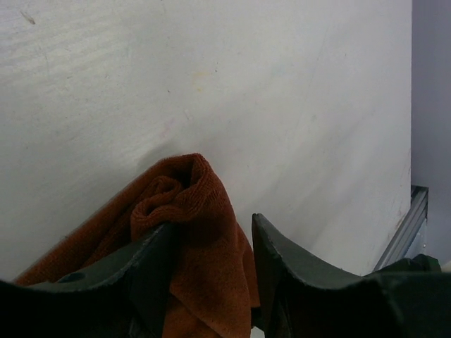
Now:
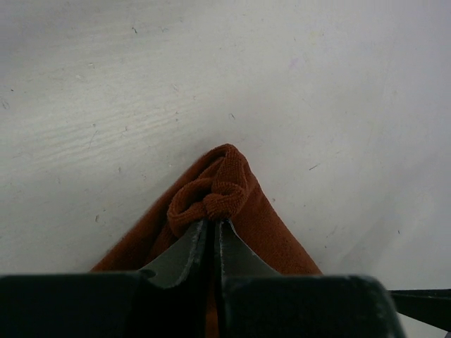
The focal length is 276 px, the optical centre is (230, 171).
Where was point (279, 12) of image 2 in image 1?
[138, 55]
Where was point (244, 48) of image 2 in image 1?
[75, 133]
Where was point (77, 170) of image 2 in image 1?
out of view
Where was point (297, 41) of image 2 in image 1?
[172, 94]
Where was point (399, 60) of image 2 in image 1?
[324, 74]
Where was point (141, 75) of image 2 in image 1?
out of view
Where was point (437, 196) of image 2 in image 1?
[349, 211]
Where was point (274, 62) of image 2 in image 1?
[133, 137]
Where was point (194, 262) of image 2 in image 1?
on the gripper
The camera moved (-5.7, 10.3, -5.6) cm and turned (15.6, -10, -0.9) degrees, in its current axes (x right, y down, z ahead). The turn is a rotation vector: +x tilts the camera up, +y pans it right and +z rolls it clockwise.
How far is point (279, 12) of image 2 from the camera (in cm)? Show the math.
In image 1: (138, 55)
Lens distortion: small
Corrected for the turn = (138, 55) rotated by (-15.6, 10, 0.9) degrees = (195, 138)
Shift in y = 138 − 12 = 126 px
Pixels from centre = 138 − 171 = -33 px
Depth = (focal length × move down − pixels from centre × move ahead) / shift = (276 × 10.3 − (-33) × (-5.6)) / 126 = (2842.8 − 184.8) / 126 = 2658 / 126 = 21.1 cm
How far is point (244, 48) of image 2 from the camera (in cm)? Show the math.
In image 1: (75, 133)
Lens distortion: small
Corrected for the turn = (75, 133) rotated by (-15.6, 10, 0.9) degrees = (134, 207)
Shift in y = 207 − 48 = 159 px
Pixels from centre = 207 − 171 = 36 px
Depth = (focal length × move down − pixels from centre × move ahead) / shift = (276 × 10.3 − 36 × (-5.6)) / 159 = (2842.8 − (-201.6)) / 159 = 3044.4 / 159 = 19.1 cm
